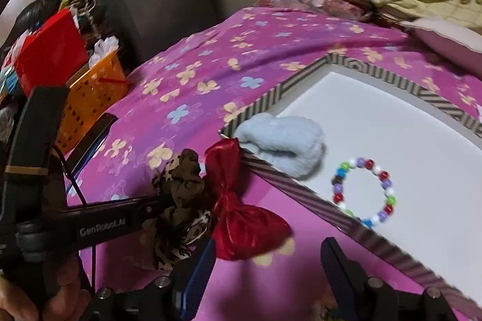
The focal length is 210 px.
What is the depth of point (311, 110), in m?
0.249
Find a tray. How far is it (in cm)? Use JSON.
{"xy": [304, 187], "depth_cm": 15.2}
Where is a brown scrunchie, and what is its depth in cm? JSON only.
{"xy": [186, 181], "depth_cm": 15.4}
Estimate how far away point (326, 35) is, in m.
0.406
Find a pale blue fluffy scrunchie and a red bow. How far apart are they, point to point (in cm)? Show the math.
Pale blue fluffy scrunchie: at (283, 142), depth ≈ 17.6 cm
Red bow: at (241, 226), depth ≈ 16.6 cm
Gap in the image plane ≈ 7.7 cm
Depth gap = 17.6 - 16.6 = 1.0 cm
Distance = √(gap in the image plane² + depth gap²) = √(7.7² + 1.0²) = 7.8 cm
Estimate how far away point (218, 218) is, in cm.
17.1
